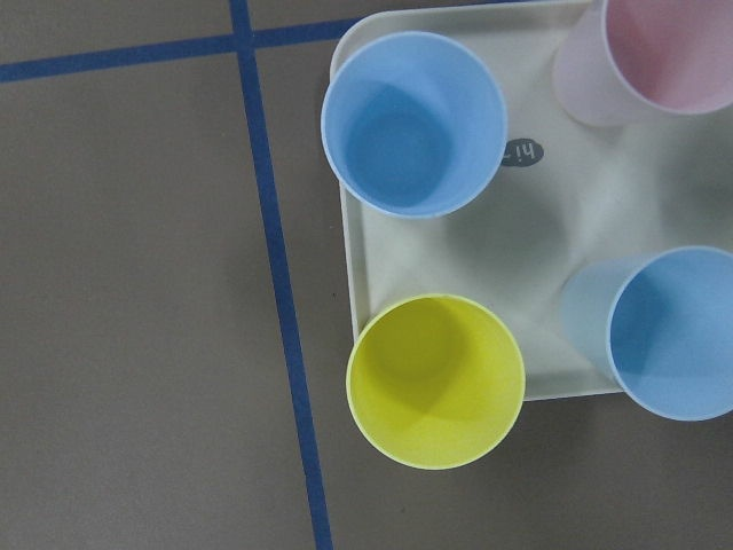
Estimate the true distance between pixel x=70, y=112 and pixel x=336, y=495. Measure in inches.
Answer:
I'd say 10.3 in.
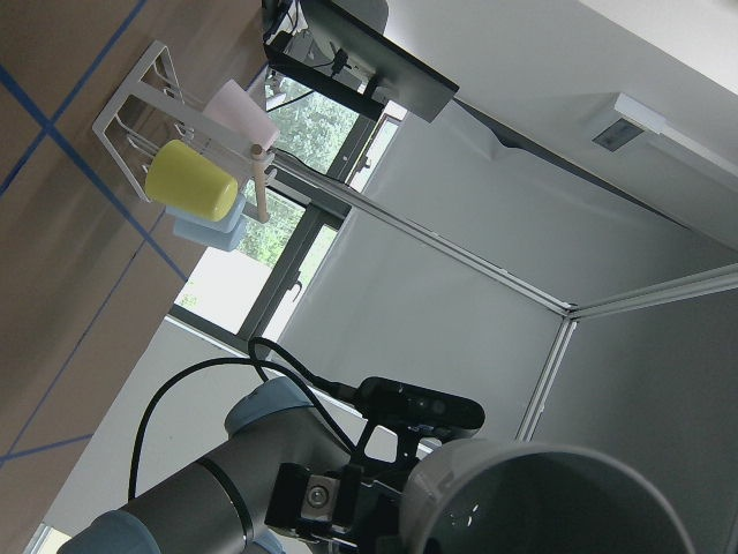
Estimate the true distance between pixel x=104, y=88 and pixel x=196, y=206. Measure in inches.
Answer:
I'd say 6.0 in.
